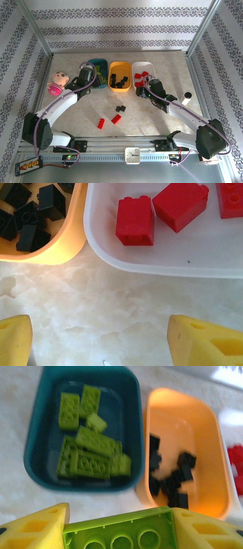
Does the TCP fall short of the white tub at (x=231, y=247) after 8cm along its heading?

yes

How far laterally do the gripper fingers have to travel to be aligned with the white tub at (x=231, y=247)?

Maybe 12.1cm to the right.

